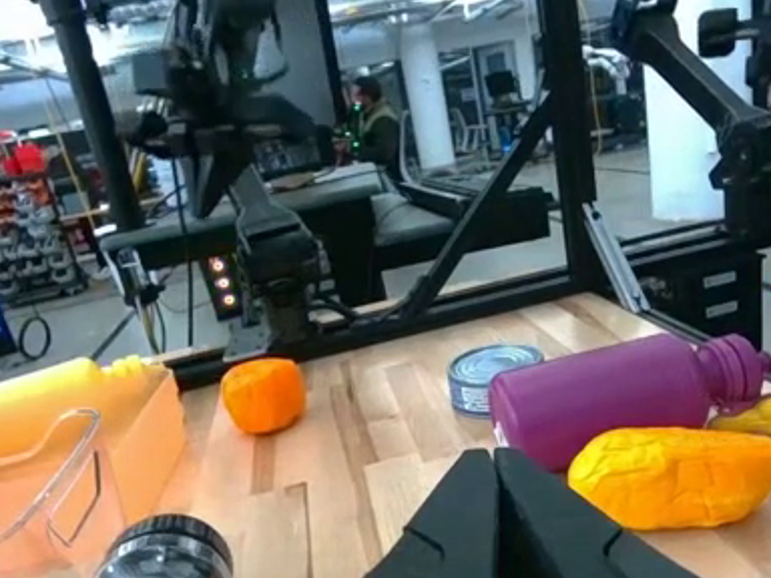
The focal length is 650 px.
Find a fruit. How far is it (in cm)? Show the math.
Location: (264, 394)
Opposite edges: (219, 396), (304, 396)
Size in pixels = 304 - 219 = 85 px
Actual size ~ 7.3 cm
Distance = focal length * actual size / size in pixels = 650 * 7.3 / 85 = 55.8 cm
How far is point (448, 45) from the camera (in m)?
4.00
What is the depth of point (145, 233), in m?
1.05
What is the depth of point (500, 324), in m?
0.74
